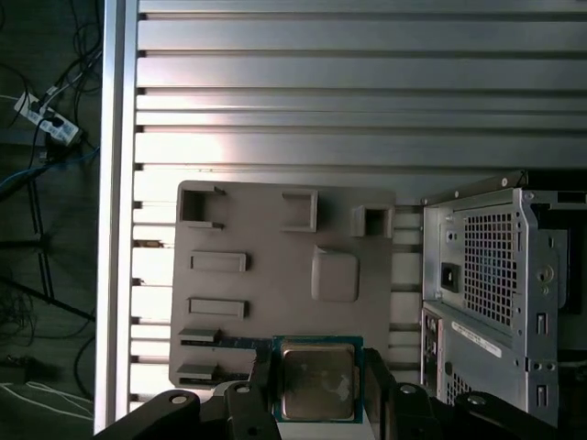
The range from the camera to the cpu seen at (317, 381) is 14.8 cm.
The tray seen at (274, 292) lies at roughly 36.2 cm from the camera.
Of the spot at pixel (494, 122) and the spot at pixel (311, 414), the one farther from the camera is the spot at pixel (494, 122).
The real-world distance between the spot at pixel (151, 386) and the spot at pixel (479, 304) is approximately 32.2 cm.
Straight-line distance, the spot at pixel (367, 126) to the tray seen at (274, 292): 19.3 cm.
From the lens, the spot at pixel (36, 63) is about 122.4 cm away.
